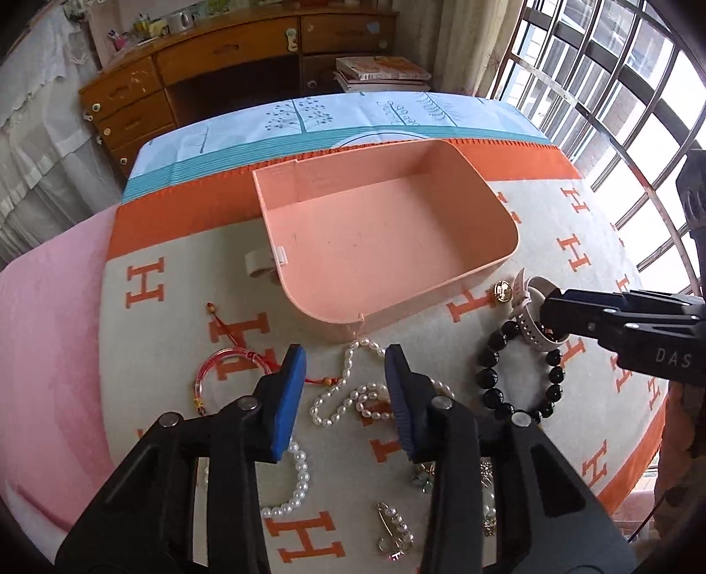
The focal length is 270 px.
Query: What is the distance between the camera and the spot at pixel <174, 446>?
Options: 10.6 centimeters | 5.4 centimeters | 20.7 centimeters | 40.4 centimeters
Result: 5.4 centimeters
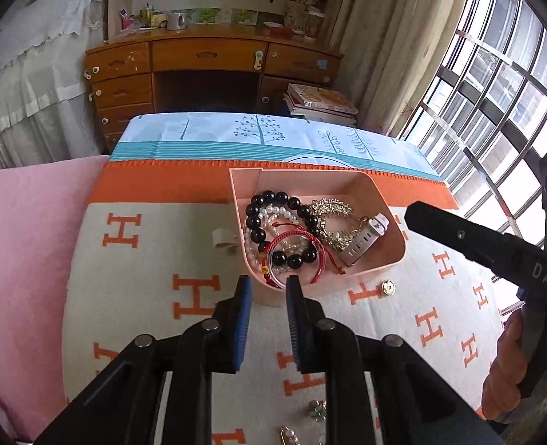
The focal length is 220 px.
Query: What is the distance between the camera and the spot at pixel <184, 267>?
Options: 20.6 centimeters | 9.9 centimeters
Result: 20.6 centimeters
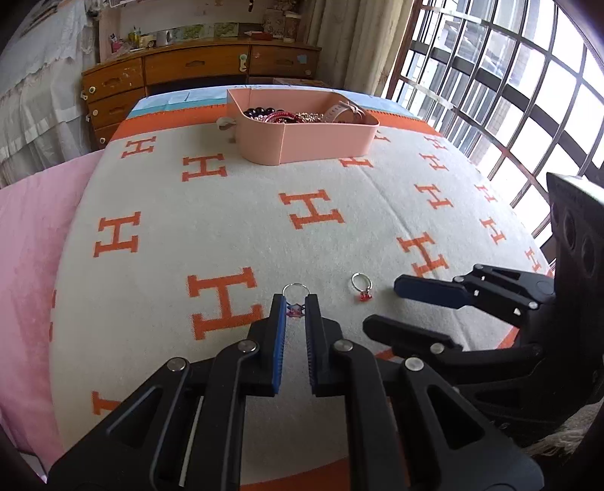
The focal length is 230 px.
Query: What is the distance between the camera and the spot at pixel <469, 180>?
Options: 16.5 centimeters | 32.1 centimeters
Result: 32.1 centimeters
